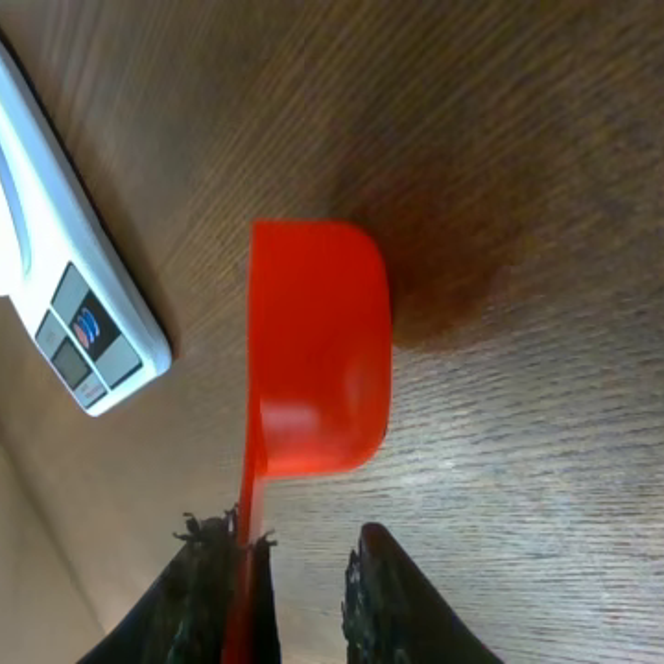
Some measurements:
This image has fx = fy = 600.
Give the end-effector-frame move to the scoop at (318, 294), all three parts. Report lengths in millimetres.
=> 4 mm right, 28 mm up and 40 mm forward, relative to the hand.
